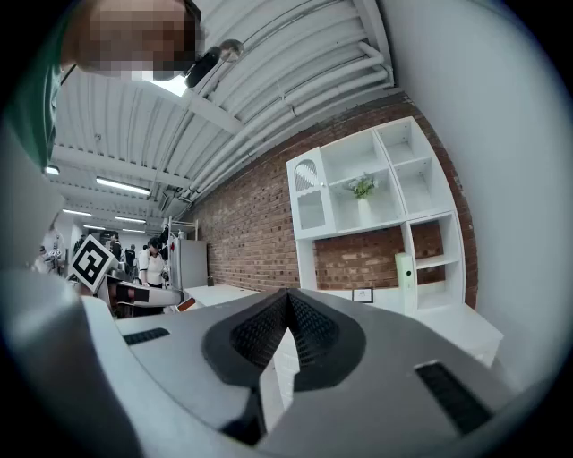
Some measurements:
Prompt: From this vantage point, how far off is point x=218, y=182? No need to be exact.
Response: approximately 2.5 m

Prompt: What's the camera depth reading for point x=233, y=183? No need to be exact.
Response: approximately 2.2 m

Prompt: Distance from point x=240, y=295 to point x=218, y=248? No need to be exact.
Response: approximately 1.2 m

